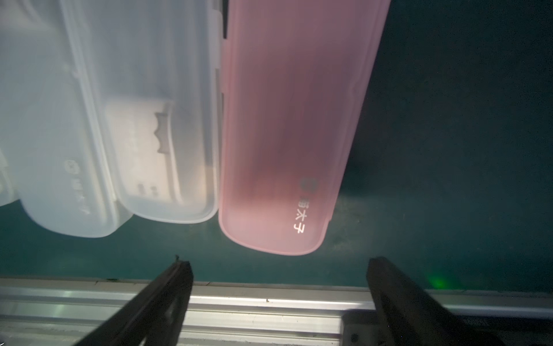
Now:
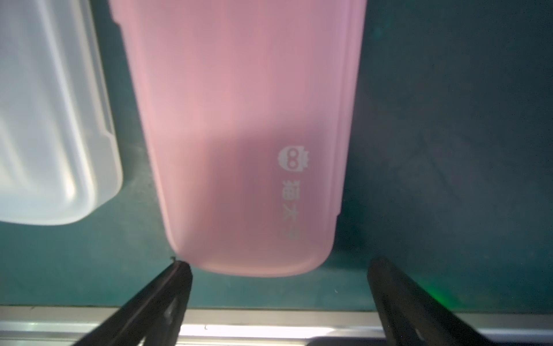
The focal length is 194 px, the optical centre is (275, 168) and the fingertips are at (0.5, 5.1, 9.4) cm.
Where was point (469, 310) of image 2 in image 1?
[469, 290]
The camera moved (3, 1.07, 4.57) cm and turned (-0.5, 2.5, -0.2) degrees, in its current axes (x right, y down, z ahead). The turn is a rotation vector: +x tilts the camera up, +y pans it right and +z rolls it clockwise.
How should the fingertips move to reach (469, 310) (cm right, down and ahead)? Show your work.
Same point in image 1: (469, 290)
Lens distortion: small
With the camera's turn undone = (469, 290) rotated by (0.5, -2.5, 0.2) degrees = (451, 283)
Disparity in y = 283 − 310 = -27 px
Pixels from centre = 283 − 168 = 115 px
Depth = (focal length × move down − pixels from centre × move ahead) / disparity = (194 × 1.07 − 115 × 4.57) / (-27) = (207.58 − 525.55) / (-27) = -317.97 / (-27) = 11.8 cm
Right of the camera ≈ 11.9 cm
Down from the camera ≈ 8.1 cm
Offset = (right, down, depth) − fingertips = (11.9, 8.1, 11.8) − (0.5, 5.1, 9.4) = (11.4, 3.0, 2.4) cm
Between the fingers? no
